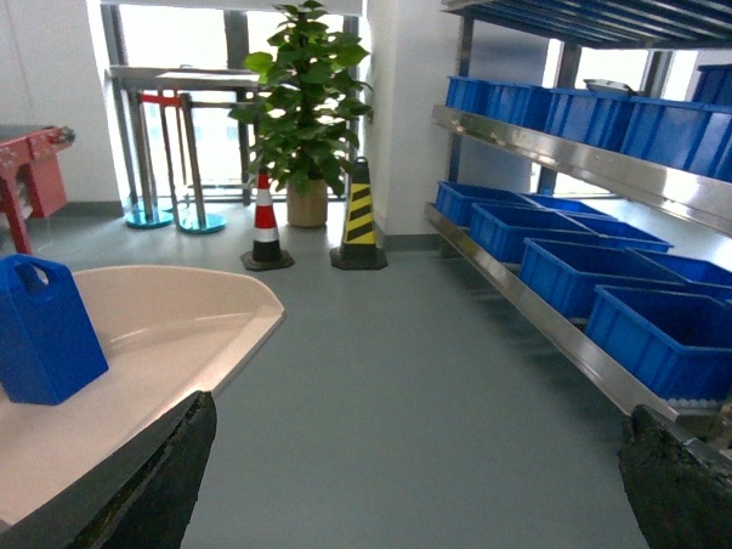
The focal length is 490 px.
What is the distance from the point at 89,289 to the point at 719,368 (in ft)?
4.720

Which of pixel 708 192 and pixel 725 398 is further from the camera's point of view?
pixel 725 398

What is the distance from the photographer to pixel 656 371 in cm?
127.3

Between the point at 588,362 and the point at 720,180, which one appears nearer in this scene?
the point at 720,180

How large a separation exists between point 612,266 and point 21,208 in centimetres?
239.2

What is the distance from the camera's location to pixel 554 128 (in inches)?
66.48

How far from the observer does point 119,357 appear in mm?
352

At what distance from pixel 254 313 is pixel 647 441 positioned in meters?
0.322

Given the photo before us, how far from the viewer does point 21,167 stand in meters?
1.995

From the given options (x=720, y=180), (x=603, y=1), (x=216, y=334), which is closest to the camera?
(x=216, y=334)

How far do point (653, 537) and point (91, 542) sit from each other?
9.1 cm

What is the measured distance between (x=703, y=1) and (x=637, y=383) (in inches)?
48.24

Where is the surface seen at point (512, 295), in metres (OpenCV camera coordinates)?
(0.587, 0.085, 1.933)

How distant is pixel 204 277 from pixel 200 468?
31.9cm

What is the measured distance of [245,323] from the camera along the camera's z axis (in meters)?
0.370

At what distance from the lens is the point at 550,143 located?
1.662 meters

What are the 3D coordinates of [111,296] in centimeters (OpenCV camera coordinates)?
(-19.6, 1.7, 37.1)

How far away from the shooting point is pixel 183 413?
90 millimetres

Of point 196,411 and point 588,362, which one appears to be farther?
point 588,362

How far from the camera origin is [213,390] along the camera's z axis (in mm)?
293

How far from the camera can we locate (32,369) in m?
0.295

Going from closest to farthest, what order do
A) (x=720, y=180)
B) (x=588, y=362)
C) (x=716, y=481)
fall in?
(x=716, y=481) → (x=720, y=180) → (x=588, y=362)

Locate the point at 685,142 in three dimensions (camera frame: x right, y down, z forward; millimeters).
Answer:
(773, -319, 1163)
